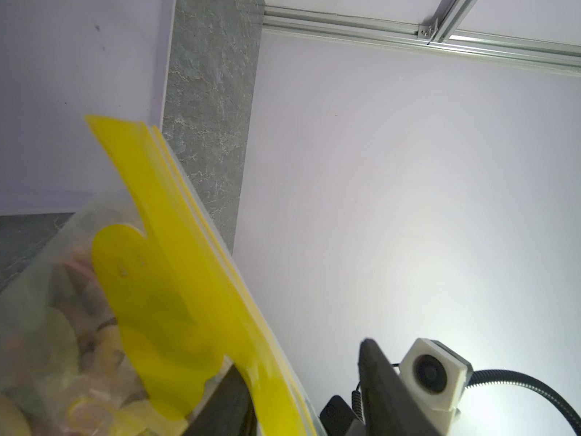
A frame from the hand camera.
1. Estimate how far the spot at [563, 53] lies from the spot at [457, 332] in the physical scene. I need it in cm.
64.4 cm
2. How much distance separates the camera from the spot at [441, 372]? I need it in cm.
14.2 cm
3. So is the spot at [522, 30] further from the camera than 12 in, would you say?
yes
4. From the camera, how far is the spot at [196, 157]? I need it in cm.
33.6 cm
